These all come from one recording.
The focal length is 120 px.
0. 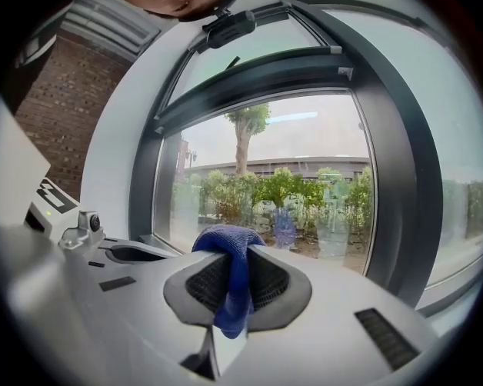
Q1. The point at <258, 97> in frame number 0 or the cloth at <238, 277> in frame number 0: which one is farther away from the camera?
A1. The point at <258, 97> in frame number 0

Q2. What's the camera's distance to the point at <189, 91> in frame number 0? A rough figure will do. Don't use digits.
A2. Thirty-four centimetres

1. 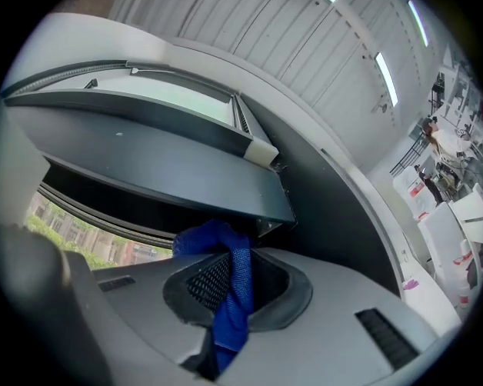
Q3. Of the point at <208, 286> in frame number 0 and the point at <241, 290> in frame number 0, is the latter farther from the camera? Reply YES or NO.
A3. YES

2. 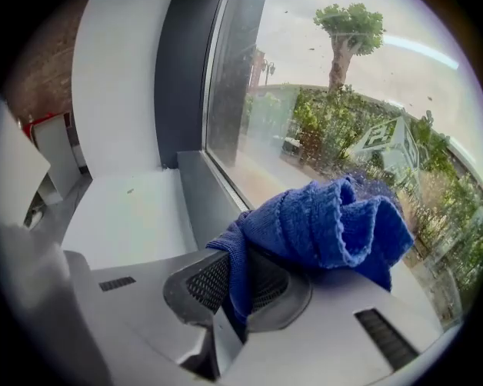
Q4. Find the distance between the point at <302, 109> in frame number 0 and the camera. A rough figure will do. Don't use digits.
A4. Twenty-seven centimetres

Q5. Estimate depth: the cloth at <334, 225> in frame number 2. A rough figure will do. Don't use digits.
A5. Five centimetres

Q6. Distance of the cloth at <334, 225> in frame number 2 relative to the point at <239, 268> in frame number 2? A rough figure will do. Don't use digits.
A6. Nine centimetres

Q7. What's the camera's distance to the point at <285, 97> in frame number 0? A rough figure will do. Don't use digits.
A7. Twenty-nine centimetres

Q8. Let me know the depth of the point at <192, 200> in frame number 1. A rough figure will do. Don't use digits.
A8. Eight centimetres

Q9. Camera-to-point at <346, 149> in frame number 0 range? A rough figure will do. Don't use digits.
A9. Twenty-two centimetres

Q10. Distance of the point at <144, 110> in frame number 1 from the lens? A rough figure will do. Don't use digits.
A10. Seven centimetres

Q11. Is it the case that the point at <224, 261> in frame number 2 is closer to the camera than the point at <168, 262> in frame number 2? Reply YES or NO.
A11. NO

